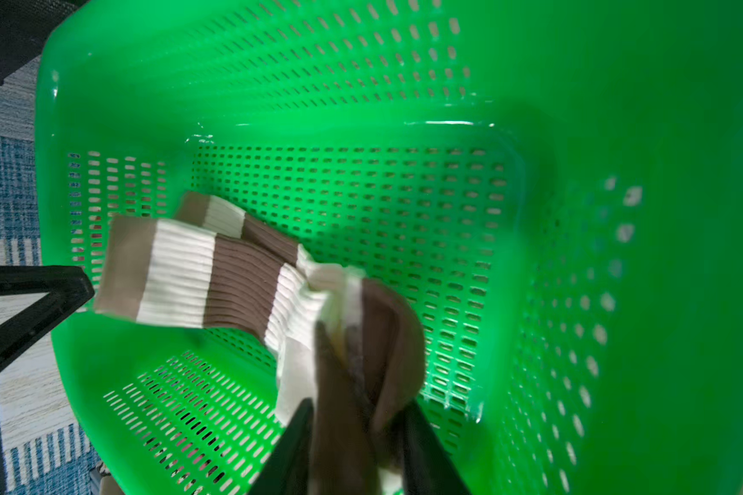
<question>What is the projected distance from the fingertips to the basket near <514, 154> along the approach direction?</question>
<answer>0.083 m</answer>
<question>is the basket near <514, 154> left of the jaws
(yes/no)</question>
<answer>no</answer>
